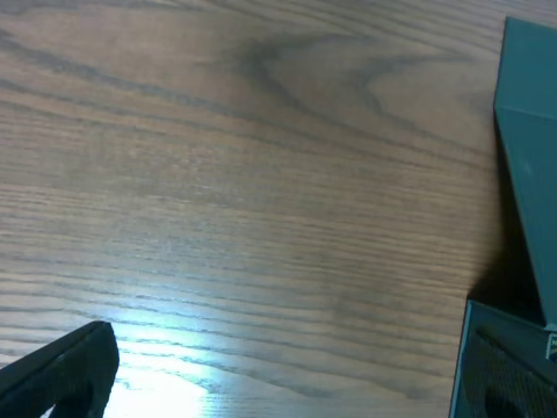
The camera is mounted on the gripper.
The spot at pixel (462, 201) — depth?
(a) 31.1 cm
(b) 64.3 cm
(a)
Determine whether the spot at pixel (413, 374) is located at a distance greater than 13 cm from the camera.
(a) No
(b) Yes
(b)
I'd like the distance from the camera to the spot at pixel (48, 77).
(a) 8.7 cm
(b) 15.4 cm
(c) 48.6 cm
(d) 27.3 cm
(d)
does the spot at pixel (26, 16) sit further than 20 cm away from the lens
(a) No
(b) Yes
(b)
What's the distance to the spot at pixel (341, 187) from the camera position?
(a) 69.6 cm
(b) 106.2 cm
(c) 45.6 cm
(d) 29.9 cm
(d)
